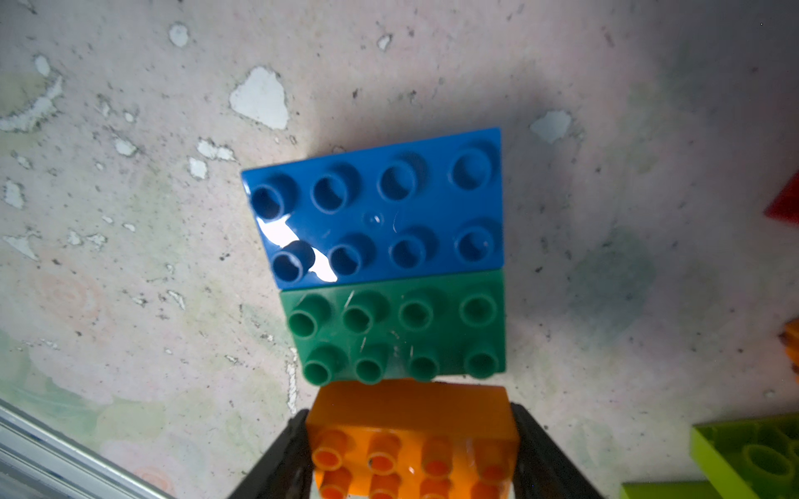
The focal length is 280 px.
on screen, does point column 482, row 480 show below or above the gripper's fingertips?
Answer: below
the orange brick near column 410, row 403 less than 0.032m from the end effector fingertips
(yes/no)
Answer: yes
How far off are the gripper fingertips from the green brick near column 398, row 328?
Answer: 0.035m
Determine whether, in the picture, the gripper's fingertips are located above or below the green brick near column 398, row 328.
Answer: below
